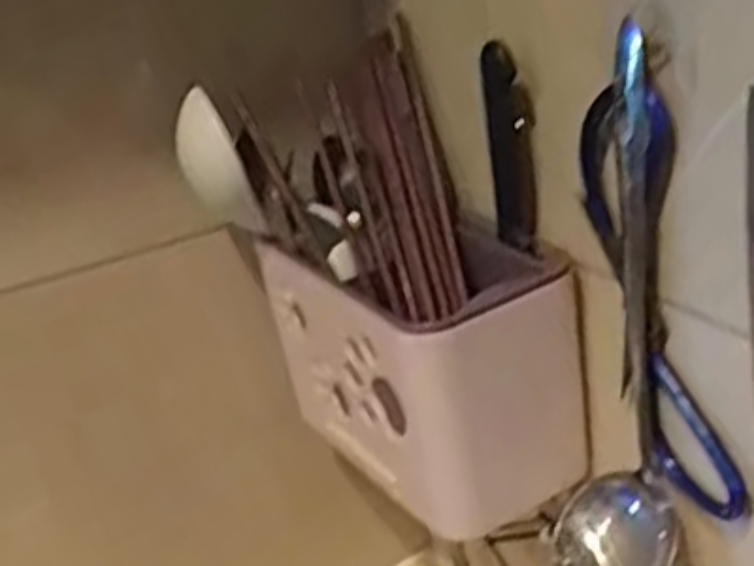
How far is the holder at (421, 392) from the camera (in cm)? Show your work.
Opposite edges: (285, 362), (583, 362)
Actual size parallel to the image plane ≈ 16.3 cm
Apparent size = 583 - 285 = 298 px
Focal length ≈ 1100 px
Distance from the camera = focal length · actual size / apparent size = 1100 · 16.3 / 298 = 60.2 cm
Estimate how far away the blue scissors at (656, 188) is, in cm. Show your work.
Opposite edges: (625, 17), (725, 519)
Actual size parallel to the image plane ≈ 22.8 cm
Apparent size = √((725 - 625)² + (519 - 17)²) = 512 px
Distance from the camera = focal length · actual size / apparent size = 1100 · 22.8 / 512 = 49.0 cm
